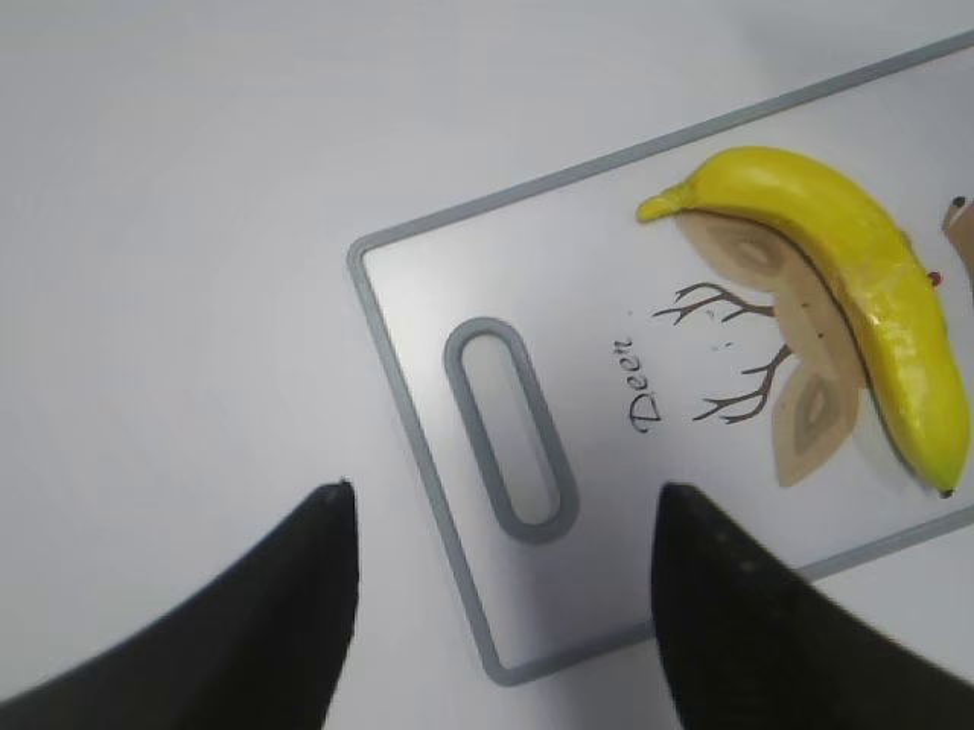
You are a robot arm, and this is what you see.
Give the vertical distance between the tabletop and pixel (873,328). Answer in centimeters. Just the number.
2.7
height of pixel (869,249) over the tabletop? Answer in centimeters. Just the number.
3.5
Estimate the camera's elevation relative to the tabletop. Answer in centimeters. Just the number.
36.1
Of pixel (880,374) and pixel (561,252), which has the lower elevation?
pixel (561,252)
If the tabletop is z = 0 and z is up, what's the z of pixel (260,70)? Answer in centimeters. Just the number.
0.0
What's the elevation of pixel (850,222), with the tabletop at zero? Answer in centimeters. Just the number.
3.6
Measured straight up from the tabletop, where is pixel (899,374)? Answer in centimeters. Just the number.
2.8
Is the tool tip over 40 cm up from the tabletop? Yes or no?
No.
